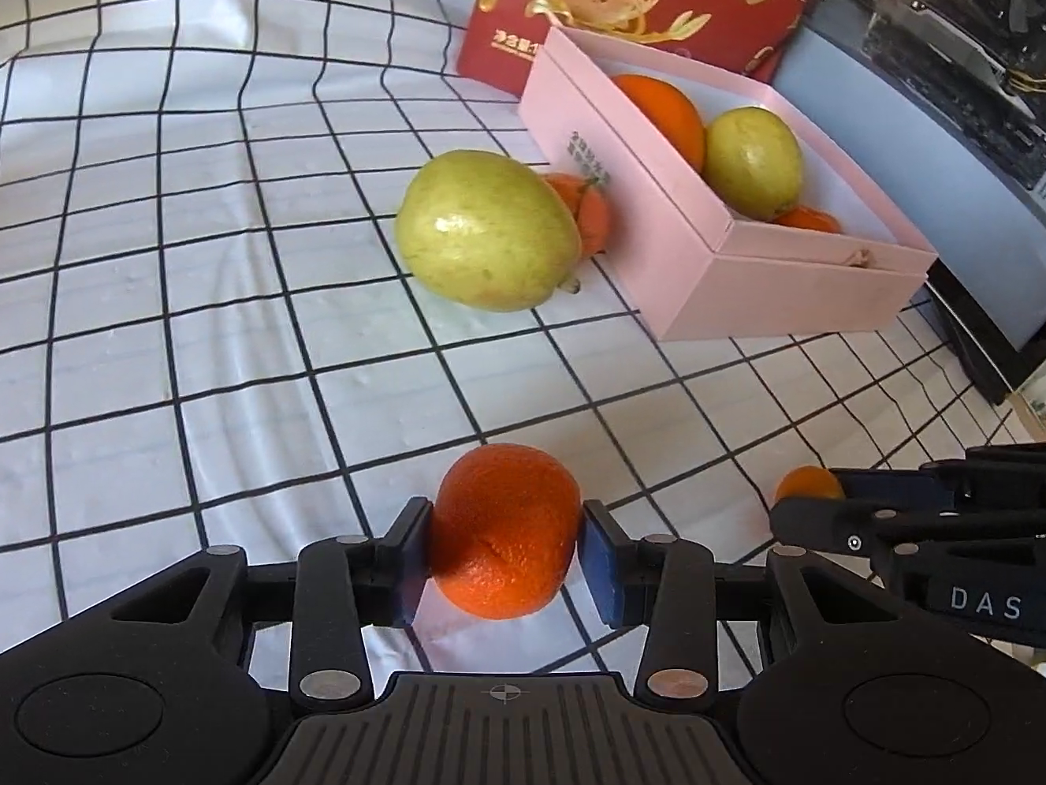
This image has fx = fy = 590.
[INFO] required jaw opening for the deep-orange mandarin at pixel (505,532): 33 millimetres
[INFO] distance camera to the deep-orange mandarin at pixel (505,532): 125 millimetres
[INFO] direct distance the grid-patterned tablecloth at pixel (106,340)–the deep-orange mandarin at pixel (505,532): 160 millimetres
